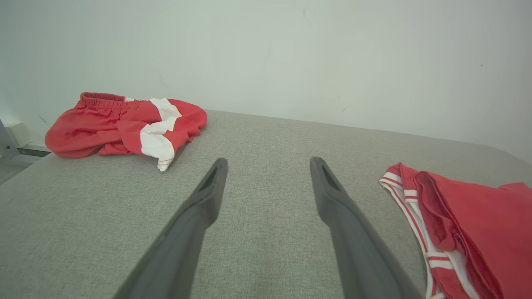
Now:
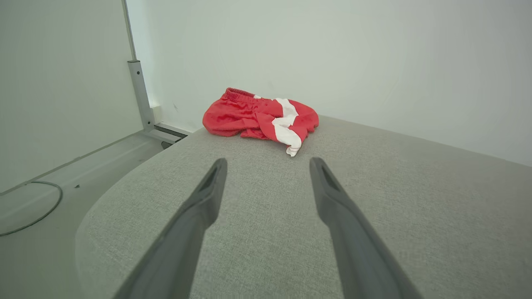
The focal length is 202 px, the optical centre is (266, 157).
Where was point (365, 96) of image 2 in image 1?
[263, 86]
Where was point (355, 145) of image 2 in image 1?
[245, 142]
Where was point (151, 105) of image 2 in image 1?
[7, 124]
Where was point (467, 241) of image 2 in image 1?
hidden
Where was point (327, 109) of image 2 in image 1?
[229, 103]
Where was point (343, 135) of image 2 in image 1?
[233, 132]
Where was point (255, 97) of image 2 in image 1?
[126, 100]
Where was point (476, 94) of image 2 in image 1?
[356, 75]
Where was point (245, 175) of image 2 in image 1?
[94, 210]
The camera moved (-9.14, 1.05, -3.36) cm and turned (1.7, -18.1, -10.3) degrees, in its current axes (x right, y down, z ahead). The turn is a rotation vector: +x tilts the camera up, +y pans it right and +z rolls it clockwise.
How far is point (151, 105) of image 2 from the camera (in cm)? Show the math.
In image 1: (7, 124)
Lens distortion: too large to triangulate
Estimated depth ≈ 99.0 cm
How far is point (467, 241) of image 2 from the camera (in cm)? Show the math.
In image 1: hidden, so can't triangulate
Estimated depth ≈ 22.2 cm
